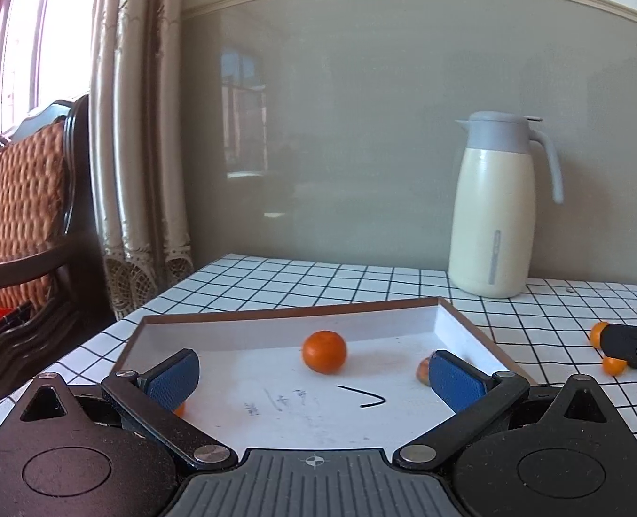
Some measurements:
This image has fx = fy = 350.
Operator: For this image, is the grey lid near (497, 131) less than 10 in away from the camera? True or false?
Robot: false
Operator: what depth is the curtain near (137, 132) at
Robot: about 23.1 in
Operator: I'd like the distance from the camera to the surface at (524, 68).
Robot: about 19.0 in
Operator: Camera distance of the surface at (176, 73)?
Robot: about 23.5 in
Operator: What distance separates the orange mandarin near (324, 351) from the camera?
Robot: about 12.4 in
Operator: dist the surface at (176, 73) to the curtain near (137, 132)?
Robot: about 5.6 in
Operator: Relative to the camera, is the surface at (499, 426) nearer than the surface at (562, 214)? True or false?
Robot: true
